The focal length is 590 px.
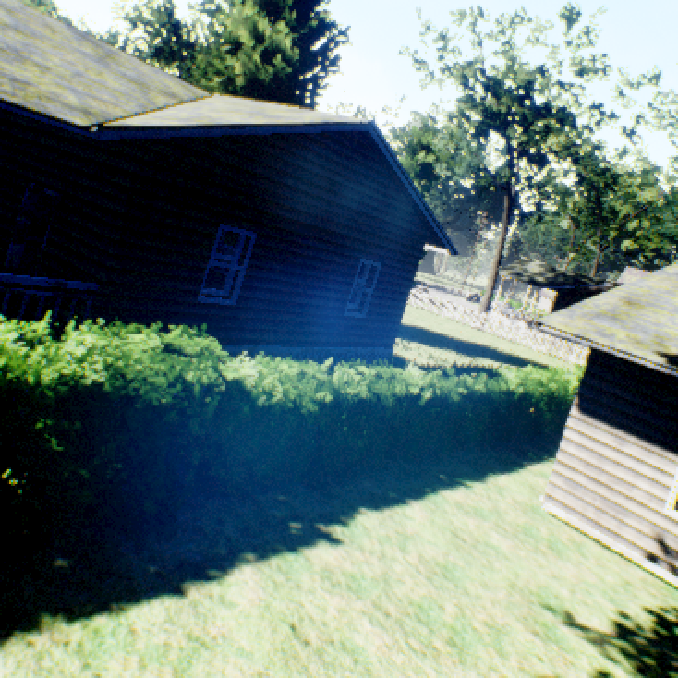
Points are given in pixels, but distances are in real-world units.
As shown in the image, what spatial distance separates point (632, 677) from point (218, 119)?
411 inches

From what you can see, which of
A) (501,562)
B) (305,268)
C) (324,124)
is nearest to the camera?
(501,562)

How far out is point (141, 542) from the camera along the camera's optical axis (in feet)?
24.5

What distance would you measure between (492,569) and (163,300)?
717 cm

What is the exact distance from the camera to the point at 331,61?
85.9ft

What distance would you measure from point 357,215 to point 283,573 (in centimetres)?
938

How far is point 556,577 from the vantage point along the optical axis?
31.4 ft

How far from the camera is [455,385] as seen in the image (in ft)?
42.7

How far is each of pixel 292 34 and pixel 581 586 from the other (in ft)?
77.2

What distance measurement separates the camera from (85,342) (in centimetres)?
688

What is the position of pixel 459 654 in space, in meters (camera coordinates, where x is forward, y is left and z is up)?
(7.13, -1.37, -3.45)

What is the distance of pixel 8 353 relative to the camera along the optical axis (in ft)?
20.2

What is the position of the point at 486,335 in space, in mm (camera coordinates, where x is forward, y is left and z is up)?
(41922, -10599, 515)

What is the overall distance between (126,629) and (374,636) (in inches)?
102

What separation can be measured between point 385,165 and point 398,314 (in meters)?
5.01

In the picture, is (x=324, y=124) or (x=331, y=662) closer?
(x=331, y=662)

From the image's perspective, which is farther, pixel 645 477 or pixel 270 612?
pixel 645 477

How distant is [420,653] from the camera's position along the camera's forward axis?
6.97 metres

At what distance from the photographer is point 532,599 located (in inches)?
344

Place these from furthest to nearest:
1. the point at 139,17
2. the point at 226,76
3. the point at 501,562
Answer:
the point at 139,17 > the point at 226,76 > the point at 501,562

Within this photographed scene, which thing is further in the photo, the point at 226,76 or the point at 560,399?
the point at 226,76

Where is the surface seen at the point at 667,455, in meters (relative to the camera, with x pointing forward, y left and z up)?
(10.53, -5.84, -1.99)

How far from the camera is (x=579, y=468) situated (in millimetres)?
11657
